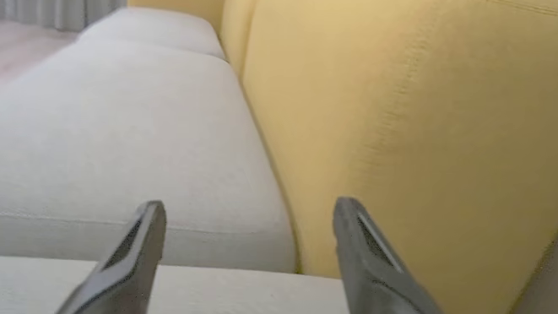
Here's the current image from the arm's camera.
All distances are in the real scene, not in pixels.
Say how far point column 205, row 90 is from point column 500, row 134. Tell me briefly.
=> Around 0.678 m, point to point.
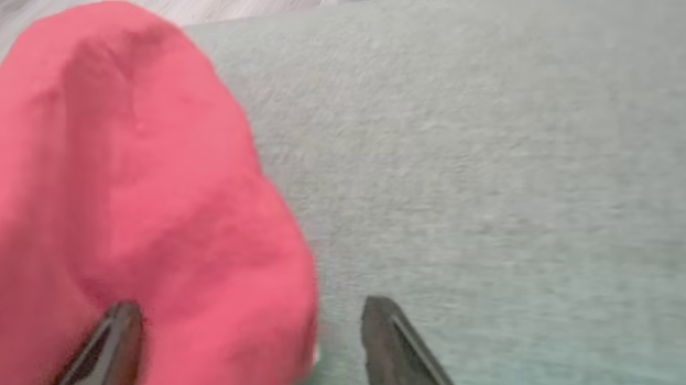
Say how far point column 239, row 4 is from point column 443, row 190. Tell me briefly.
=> Around 1.265 m, point to point.
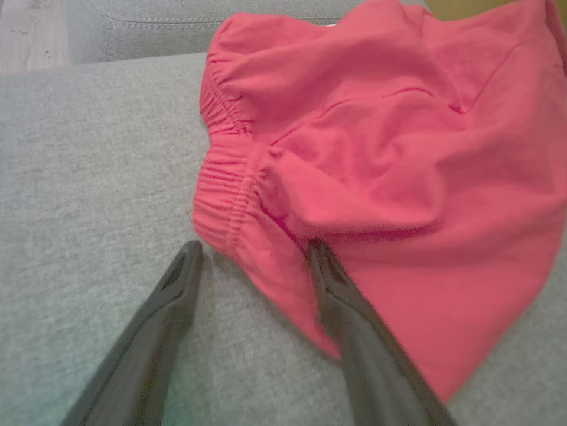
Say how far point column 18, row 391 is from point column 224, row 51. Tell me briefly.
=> Around 0.162 m, point to point.
